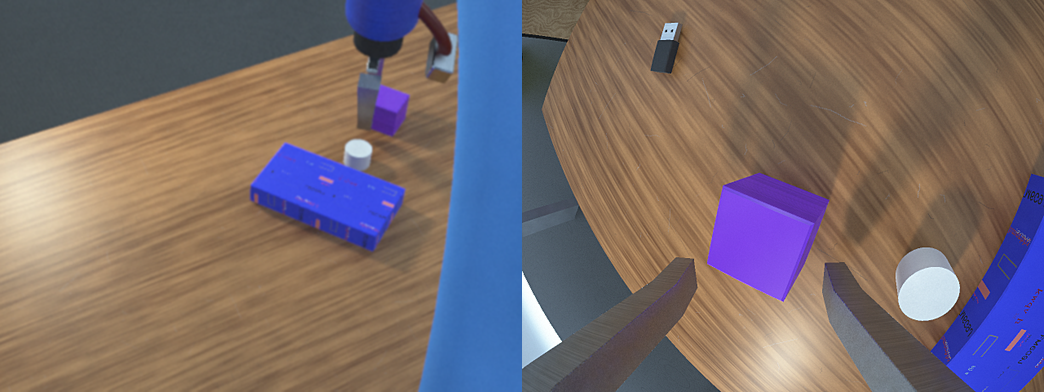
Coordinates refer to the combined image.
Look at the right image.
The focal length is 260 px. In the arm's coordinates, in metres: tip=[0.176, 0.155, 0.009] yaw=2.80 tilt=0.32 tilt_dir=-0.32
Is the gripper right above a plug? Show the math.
Plug: pixel (666, 48)
Where the gripper would land: (776, 254)
Gap right in the picture ≈ -0.069 m
Gap up in the picture ≈ 0.119 m
Picture right, in the arm's axes = (cos(yaw), sin(yaw)) = (cos(2.80), sin(2.80)) = (-0.942, 0.335)
Picture up, in the arm's axes = (-sin(yaw), cos(yaw)) = (-0.335, -0.942)
Move = gap right * picture right + gap up * picture up = -0.069 * (-0.942, 0.335) + 0.119 * (-0.335, -0.942) = (0.025, -0.135) m
Goal = tip + move = (0.176, 0.155) + (0.025, -0.135) = (0.201, 0.020) m
Length of the move = sqrt(0.025^2 + (-0.135)^2) = 0.137 m
Lined up (within 0.02 m)? 0.137 >= 0.02, so no
